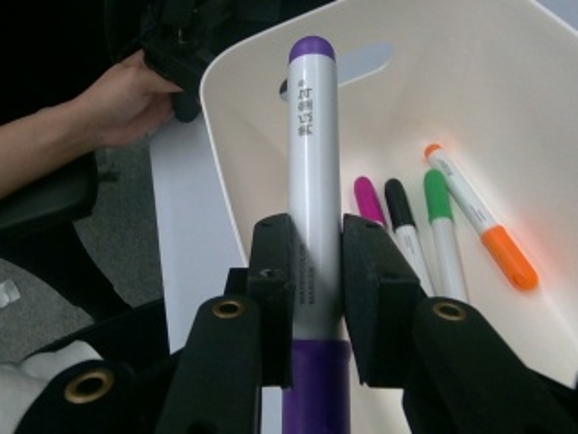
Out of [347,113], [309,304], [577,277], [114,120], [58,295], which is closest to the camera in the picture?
[309,304]

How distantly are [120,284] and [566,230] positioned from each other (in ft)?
3.67

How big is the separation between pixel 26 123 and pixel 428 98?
0.35 metres

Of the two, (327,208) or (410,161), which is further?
(410,161)

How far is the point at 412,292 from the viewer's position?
7.6 centimetres

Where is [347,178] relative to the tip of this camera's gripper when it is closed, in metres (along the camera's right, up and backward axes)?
(0.044, 0.042, -0.221)

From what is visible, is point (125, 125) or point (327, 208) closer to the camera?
point (327, 208)

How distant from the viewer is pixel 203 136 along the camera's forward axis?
0.40m

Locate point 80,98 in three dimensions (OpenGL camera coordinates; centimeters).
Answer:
(-18.6, 10.5, -34.1)

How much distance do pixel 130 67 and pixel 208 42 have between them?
0.234 feet

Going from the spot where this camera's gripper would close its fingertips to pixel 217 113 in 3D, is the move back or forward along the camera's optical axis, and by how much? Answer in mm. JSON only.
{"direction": "forward", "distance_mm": 124}

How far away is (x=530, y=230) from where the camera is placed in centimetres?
27.4

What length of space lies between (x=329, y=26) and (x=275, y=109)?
2.57 inches

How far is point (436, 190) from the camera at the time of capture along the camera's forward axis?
29.8 cm

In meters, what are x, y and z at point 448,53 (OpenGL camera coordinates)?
(0.108, 0.111, -0.269)

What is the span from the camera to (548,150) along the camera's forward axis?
0.779ft

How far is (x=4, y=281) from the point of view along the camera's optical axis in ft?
3.98

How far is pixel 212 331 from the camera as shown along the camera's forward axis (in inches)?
2.57

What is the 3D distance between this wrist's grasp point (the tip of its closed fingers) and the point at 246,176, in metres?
0.15

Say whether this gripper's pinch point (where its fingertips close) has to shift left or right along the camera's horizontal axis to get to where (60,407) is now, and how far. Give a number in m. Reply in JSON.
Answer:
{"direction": "left", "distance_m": 0.037}

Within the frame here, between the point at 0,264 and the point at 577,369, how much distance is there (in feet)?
4.96

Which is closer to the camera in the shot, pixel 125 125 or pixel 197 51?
pixel 197 51

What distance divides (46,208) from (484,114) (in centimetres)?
37.6

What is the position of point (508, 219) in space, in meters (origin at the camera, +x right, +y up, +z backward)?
(0.158, -0.002, -0.287)

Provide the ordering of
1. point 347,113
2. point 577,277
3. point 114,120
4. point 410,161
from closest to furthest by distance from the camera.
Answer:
point 577,277 < point 347,113 < point 410,161 < point 114,120

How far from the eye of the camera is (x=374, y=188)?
324 millimetres

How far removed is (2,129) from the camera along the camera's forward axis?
0.34 meters
